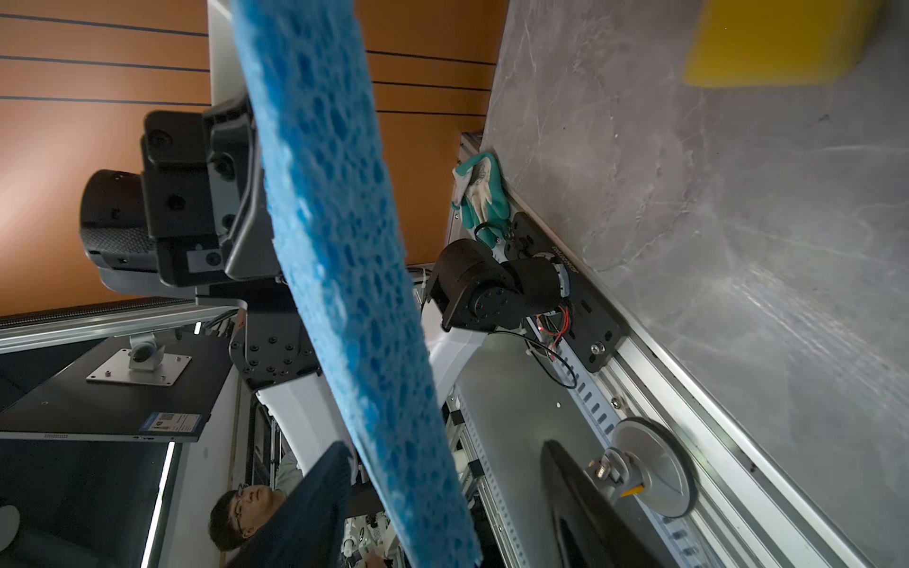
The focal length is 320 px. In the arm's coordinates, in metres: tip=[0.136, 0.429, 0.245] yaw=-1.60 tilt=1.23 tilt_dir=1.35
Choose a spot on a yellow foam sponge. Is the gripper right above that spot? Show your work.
Yellow foam sponge: pixel (765, 42)
Spot straight below the gripper: (844, 331)
Offset right in the image ≈ -0.053 m
Offset up in the image ≈ 0.140 m
Image right, in the arm's axes = (cos(yaw), sin(yaw)) = (cos(-1.60), sin(-1.60)) = (-0.029, -1.000)
Image up, in the arm's axes = (-sin(yaw), cos(yaw)) = (1.000, -0.029)
Move = offset right × image right + offset up × image up = -0.053 × (-0.029, -1.000) + 0.140 × (1.000, -0.029) = (0.142, 0.049) m
Goal = tip + move = (0.136, 0.429) + (0.142, 0.049) = (0.278, 0.478) m
Length of the move = √(0.142² + 0.049²) = 0.150 m
Lined up (within 0.02 m)? 0.150 ≥ 0.02, so no
